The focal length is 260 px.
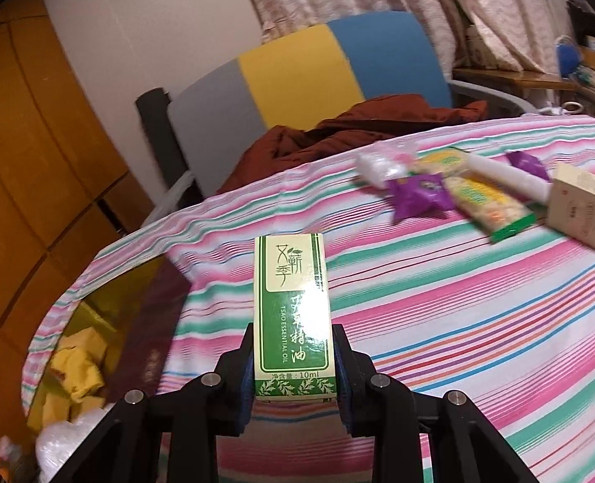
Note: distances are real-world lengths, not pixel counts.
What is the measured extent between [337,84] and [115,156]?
1227 millimetres

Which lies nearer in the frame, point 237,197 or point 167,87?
point 237,197

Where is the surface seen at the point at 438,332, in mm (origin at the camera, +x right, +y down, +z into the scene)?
(90, 56, 139)

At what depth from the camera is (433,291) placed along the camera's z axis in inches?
6.50

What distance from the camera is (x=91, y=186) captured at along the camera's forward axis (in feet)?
3.102

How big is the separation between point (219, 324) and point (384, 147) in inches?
11.34

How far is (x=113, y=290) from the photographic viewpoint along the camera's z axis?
1.065 feet

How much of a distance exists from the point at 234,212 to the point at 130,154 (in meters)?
1.271

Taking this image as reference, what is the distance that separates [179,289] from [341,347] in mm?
236

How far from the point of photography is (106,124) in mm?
1074

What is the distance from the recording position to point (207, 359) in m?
0.192

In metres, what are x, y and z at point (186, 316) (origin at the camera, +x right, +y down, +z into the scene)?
(-0.119, 0.080, 0.253)

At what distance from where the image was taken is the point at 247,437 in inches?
5.07

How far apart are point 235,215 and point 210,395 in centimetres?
35.0

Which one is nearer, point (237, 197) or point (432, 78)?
point (237, 197)

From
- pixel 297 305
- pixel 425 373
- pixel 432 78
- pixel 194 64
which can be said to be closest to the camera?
pixel 297 305

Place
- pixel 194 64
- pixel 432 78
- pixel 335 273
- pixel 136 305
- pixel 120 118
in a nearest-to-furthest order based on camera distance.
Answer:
pixel 335 273 < pixel 136 305 < pixel 432 78 < pixel 194 64 < pixel 120 118

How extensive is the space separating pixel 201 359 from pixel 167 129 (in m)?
1.157

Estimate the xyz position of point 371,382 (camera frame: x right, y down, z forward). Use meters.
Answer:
(0.024, 0.044, 0.071)

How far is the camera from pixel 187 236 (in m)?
0.405

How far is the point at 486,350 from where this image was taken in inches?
4.49

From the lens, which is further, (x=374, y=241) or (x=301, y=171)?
(x=301, y=171)

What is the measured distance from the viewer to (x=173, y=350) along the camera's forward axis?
0.219m
